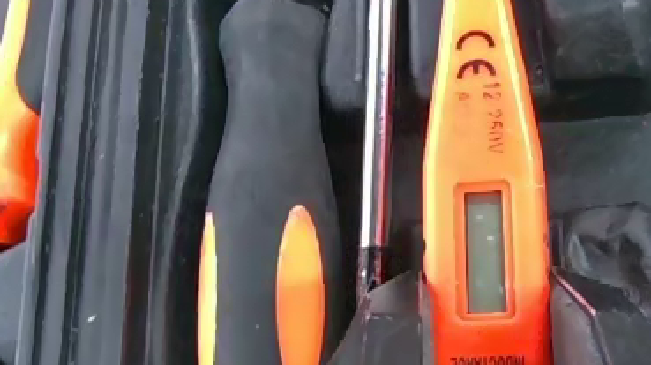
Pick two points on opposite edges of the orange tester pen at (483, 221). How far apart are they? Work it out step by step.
Real size ≈ 1.6 cm
Edges: (426, 224), (547, 219)
Apparent size = √((547 − 426)² + (224 − 219)²) = 121 px
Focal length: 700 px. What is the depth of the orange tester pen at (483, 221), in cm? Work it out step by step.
Depth = focal length × real size ÷ apparent size = 700 × 1.6 ÷ 121 = 9.3 cm
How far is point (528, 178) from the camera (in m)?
0.09
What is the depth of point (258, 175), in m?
0.11
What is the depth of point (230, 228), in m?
0.11
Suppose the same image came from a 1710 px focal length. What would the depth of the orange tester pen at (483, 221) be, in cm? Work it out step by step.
Depth = focal length × real size ÷ apparent size = 1710 × 1.6 ÷ 121 = 22.6 cm
